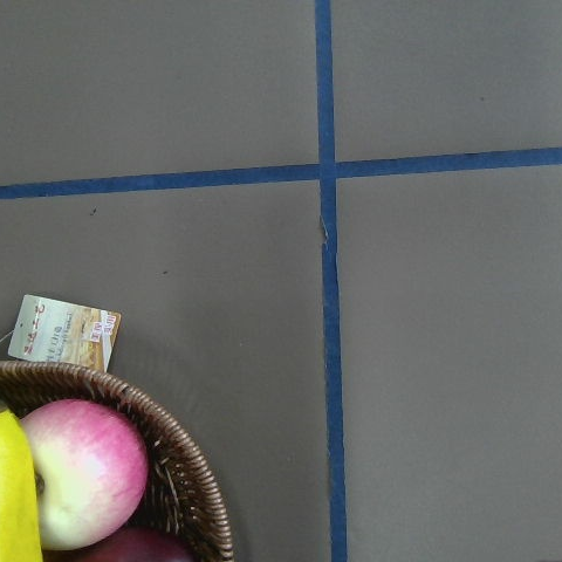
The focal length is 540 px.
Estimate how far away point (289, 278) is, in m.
0.345
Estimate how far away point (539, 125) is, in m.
0.324
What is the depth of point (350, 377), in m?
0.340
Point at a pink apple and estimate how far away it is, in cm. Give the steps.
Position in the image: (75, 468)
Edges: (77, 399), (102, 540)
Size in pixels = sqrt((102 - 77)**2 + (540 - 399)**2) = 143 px
Real size ~ 7.8 cm
Depth = focal length * real size / size in pixels = 540 * 7.8 / 143 = 29.5 cm
